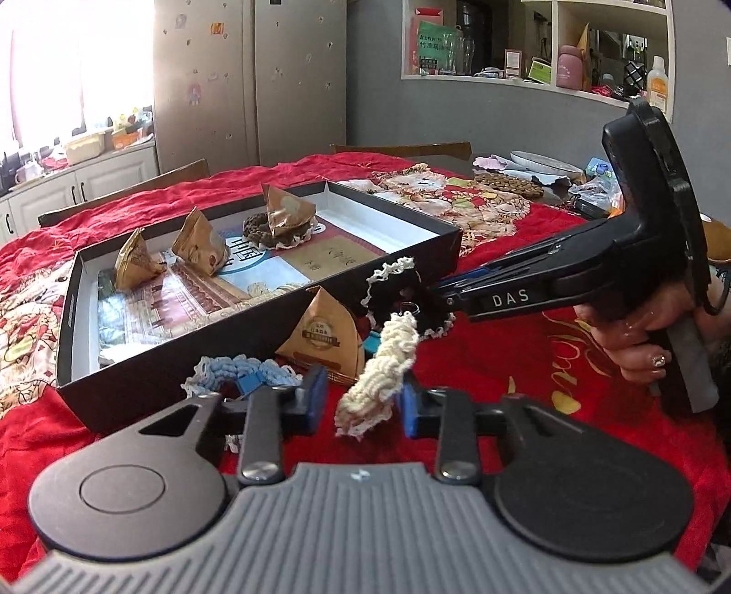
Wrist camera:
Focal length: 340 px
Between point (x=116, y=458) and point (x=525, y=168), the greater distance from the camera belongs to point (x=525, y=168).
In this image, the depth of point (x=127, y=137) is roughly 136.9 cm.
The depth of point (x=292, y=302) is 19.7 cm.
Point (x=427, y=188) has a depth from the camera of 52.6 cm.
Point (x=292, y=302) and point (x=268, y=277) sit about 9.5 cm from each other.
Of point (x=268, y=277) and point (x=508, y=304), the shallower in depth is point (x=508, y=304).
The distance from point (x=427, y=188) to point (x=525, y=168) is 40.7 cm.
